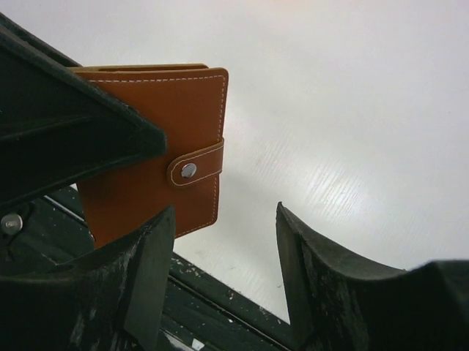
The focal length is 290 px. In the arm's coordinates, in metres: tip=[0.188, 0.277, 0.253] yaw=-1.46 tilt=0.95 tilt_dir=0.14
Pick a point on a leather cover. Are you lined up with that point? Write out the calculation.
Leather cover: pixel (181, 98)
Going straight down, the gripper lands at: (238, 204)
Error right in the image ≈ -0.019 m
Error up in the image ≈ 0.055 m
Image right, in the arm's axes = (cos(yaw), sin(yaw)) = (cos(-1.46), sin(-1.46)) = (0.111, -0.994)
Image up, in the arm's axes = (-sin(yaw), cos(yaw)) = (0.994, 0.111)
Move = error right × image right + error up × image up = -0.019 × (0.111, -0.994) + 0.055 × (0.994, 0.111) = (0.053, 0.025) m
Target = tip + move = (0.188, 0.277) + (0.053, 0.025) = (0.241, 0.302) m
Length of the move = √(0.053² + 0.025²) = 0.059 m
Lined up (within 0.02 m)? 0.059 ≥ 0.02, so no
